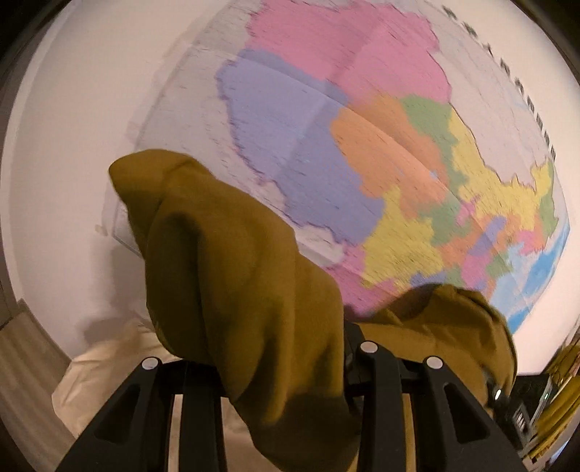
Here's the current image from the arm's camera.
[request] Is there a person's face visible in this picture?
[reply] No, there isn't one.
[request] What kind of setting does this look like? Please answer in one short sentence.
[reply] It looks like an indoor space with a pale wall and a strip of brownish floor.
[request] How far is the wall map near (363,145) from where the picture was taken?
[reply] Approx. 26.5 centimetres
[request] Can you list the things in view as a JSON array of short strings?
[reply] ["colourful map", "olive-brown cloth", "cream cloth", "black gripper fingers"]
